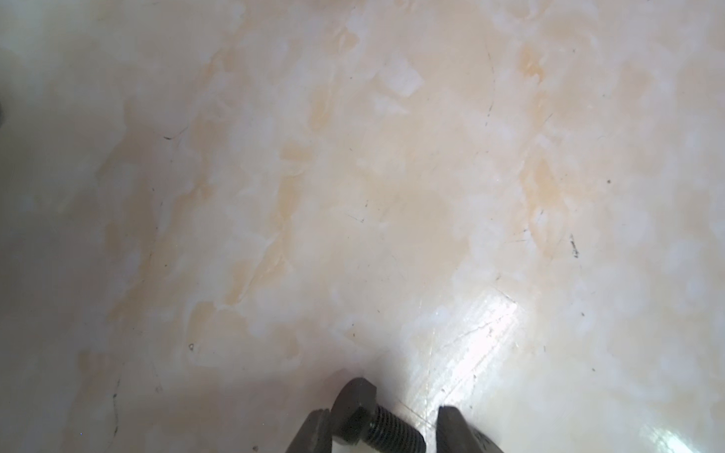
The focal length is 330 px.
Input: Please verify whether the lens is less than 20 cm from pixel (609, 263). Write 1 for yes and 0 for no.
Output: 1
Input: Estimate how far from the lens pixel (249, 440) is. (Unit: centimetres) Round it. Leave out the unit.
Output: 11
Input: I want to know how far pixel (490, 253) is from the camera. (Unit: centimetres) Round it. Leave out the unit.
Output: 13
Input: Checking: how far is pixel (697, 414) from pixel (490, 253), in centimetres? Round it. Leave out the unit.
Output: 11
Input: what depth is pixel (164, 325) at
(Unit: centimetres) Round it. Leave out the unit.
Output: 11
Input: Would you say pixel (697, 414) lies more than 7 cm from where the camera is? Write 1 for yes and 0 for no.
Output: 1
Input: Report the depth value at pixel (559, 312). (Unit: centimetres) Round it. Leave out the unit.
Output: 13
